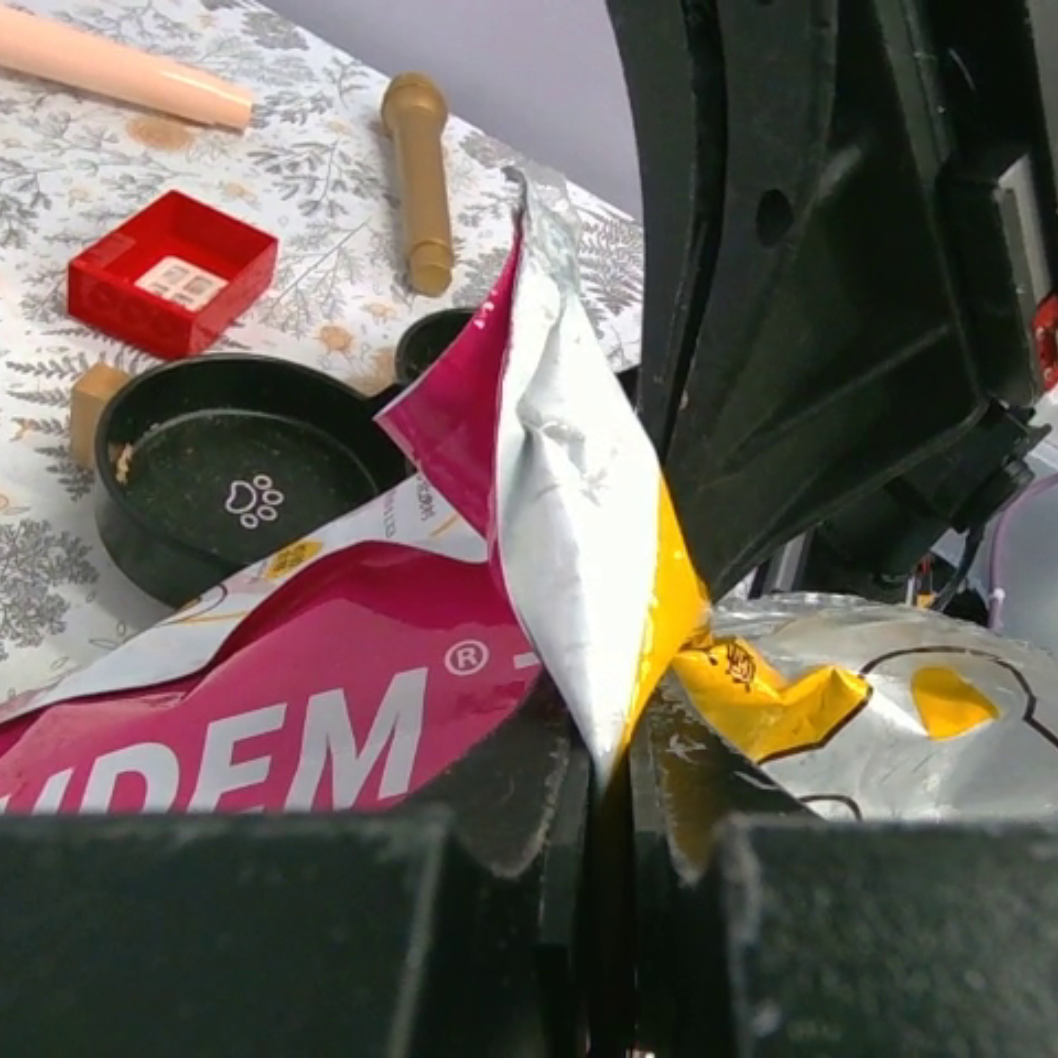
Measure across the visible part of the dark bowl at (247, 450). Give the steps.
Actual size ≈ 12.7 cm
Edges: (97, 525), (345, 387)
Size in pixels = √((345 - 97)² + (525 - 387)²) = 284 px
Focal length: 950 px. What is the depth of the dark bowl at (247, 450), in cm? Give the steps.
Depth = focal length × actual size / size in pixels = 950 × 12.7 / 284 = 42.5 cm
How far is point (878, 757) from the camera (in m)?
0.180
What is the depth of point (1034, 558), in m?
0.699
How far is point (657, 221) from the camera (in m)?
0.170
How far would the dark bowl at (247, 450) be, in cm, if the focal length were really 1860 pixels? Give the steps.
Depth = focal length × actual size / size in pixels = 1860 × 12.7 / 284 = 83.2 cm
